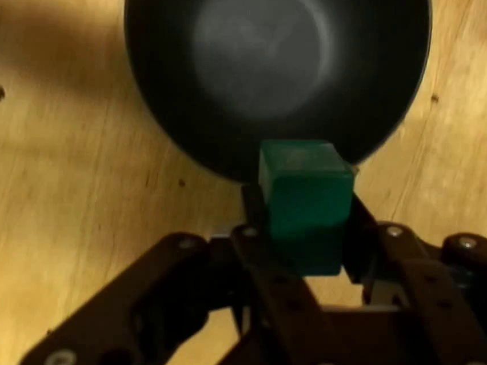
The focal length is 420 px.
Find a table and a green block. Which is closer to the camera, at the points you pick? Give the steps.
Table: at (51, 261), depth ~ 29.2 cm
Green block: at (308, 204), depth ~ 13.8 cm
Compare the depths: 13.8 < 29.2
Answer: green block
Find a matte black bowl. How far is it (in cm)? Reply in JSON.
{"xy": [166, 56], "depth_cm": 26.8}
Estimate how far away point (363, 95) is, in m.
0.280
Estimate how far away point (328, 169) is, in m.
0.138
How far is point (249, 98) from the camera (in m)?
0.292
